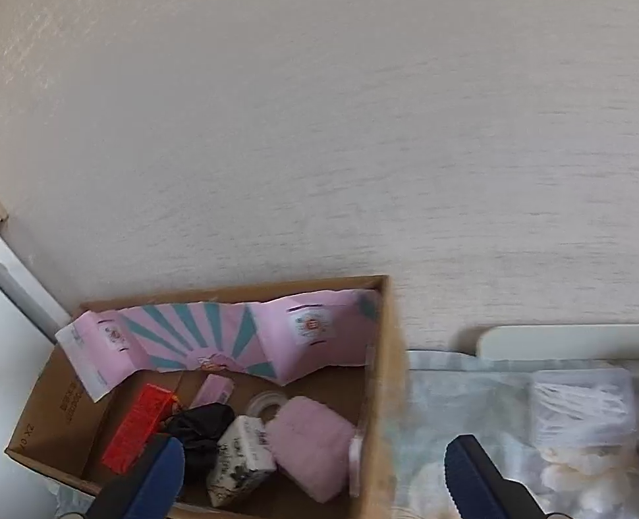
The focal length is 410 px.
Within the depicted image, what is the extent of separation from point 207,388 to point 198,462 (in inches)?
2.99

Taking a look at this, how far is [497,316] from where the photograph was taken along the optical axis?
0.25 meters

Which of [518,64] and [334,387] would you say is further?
[334,387]

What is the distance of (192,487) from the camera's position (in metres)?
0.25

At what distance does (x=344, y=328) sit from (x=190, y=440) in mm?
140

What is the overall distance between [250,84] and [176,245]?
0.14 metres

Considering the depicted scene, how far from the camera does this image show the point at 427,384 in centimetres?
27.2

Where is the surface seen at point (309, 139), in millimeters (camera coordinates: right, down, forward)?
(-5, -64, 209)

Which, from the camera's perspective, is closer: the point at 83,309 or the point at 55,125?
the point at 55,125

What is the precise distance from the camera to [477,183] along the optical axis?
0.20m

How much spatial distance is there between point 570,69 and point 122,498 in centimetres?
22.8

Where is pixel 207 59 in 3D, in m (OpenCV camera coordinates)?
(-0.057, -0.107, 0.189)

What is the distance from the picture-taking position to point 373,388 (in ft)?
0.60

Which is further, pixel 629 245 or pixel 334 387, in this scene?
pixel 334 387

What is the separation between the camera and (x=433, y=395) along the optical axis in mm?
265

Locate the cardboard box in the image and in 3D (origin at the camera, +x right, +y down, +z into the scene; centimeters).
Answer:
[371,478], at (2.3, 9.2, 15.3)

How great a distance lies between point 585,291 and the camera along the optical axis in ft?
0.71

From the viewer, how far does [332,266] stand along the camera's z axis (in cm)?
26.1
